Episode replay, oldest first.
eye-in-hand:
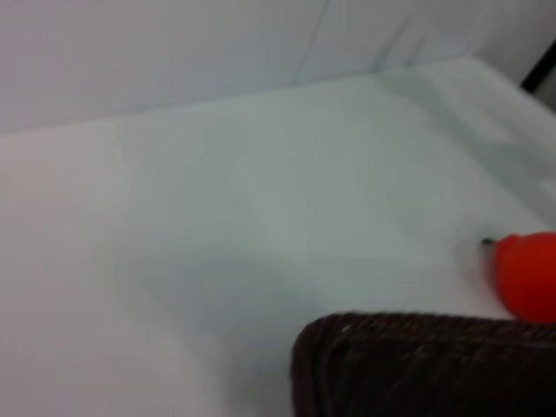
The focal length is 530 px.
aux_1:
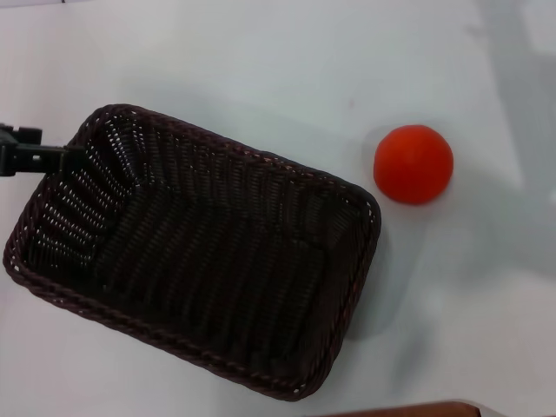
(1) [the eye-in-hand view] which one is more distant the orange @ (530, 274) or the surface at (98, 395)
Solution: orange @ (530, 274)
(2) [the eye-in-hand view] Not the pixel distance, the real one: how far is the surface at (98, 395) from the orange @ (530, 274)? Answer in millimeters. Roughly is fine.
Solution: 351
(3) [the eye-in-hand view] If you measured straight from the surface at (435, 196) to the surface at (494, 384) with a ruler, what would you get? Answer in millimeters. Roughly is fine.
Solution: 248
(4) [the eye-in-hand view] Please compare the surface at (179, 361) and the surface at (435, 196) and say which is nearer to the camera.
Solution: surface at (179, 361)
